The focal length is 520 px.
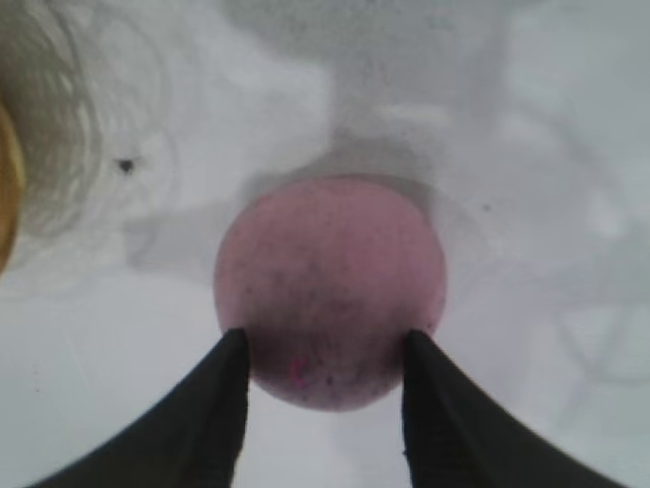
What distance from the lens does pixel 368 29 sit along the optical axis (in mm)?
129

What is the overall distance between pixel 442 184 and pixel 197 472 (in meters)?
0.093

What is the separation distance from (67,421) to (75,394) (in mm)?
14

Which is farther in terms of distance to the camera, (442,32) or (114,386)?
(114,386)

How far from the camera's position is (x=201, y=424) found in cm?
8.2

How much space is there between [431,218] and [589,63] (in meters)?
0.053

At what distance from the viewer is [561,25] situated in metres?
0.124

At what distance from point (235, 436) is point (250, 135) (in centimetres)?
7.7

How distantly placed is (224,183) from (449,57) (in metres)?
0.069

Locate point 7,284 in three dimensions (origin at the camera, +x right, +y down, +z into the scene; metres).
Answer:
(-0.105, 0.017, 0.172)

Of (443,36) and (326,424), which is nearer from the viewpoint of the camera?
(443,36)

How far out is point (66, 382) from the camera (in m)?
0.185

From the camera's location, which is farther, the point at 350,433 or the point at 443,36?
the point at 350,433

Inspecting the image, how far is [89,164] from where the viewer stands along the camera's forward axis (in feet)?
0.499

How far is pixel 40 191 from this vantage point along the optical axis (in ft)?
0.514

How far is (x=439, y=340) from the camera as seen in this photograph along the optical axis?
0.160 meters

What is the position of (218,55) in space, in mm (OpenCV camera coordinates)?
(-28, -46, 135)

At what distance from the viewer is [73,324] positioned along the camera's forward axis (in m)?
0.175

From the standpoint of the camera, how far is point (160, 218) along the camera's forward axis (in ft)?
0.508

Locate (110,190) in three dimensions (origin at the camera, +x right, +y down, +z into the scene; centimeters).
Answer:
(-6.4, -1.2, 15.4)
